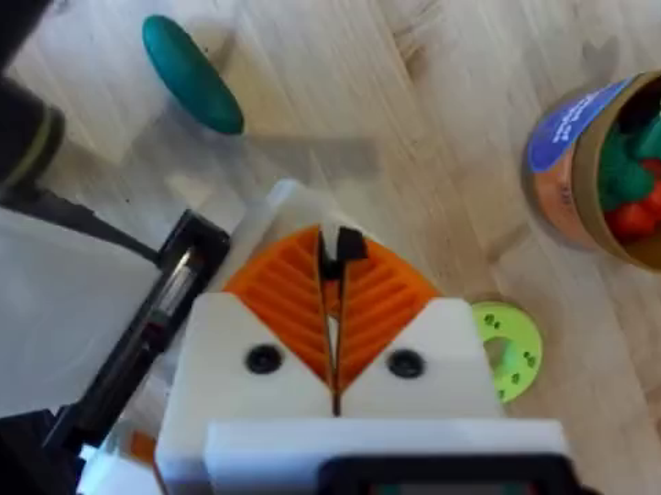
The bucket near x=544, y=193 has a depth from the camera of 385 mm.
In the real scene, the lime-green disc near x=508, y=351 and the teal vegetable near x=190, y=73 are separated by 333 mm, point to point.
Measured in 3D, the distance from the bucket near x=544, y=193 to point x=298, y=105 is 198 mm.
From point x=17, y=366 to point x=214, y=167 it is 254 mm.
